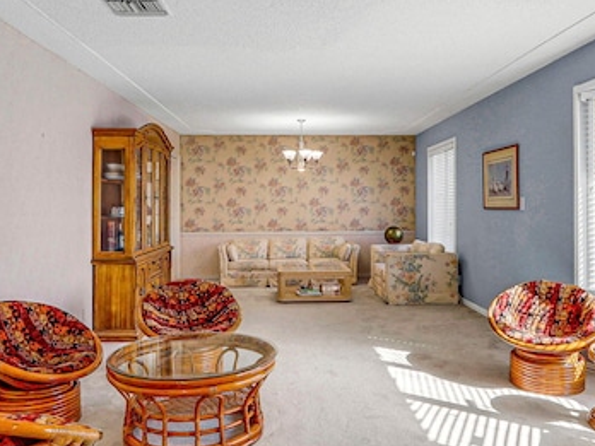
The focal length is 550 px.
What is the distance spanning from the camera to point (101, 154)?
16.1ft

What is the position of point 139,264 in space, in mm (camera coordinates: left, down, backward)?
(1426, 357, -5046)

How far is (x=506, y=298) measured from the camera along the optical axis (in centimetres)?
418

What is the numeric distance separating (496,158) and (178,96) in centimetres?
338

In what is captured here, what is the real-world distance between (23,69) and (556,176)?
4.07 meters

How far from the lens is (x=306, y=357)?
4.66 meters

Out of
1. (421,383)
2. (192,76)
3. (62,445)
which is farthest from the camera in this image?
(192,76)

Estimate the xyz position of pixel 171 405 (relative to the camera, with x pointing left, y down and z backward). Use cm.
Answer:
(71, 102, -324)

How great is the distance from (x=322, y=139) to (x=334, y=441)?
660 cm

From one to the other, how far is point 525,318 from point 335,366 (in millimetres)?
1456

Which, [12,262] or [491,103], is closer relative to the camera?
[12,262]

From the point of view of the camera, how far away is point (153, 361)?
10.6ft

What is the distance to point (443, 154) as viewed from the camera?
787 cm

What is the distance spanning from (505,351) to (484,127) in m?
2.51

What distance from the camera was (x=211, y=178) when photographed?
357 inches

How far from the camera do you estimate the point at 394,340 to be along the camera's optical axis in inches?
205

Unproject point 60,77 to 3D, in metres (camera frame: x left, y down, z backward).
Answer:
(1.82, -1.12, -4.17)

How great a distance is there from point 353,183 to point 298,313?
3322mm

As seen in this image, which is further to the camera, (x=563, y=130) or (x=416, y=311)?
(x=416, y=311)

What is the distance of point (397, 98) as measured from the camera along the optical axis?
586cm

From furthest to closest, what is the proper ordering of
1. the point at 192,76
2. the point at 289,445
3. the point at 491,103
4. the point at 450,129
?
the point at 450,129 → the point at 491,103 → the point at 192,76 → the point at 289,445

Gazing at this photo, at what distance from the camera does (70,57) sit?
4.12 m

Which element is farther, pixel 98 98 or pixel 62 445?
pixel 98 98
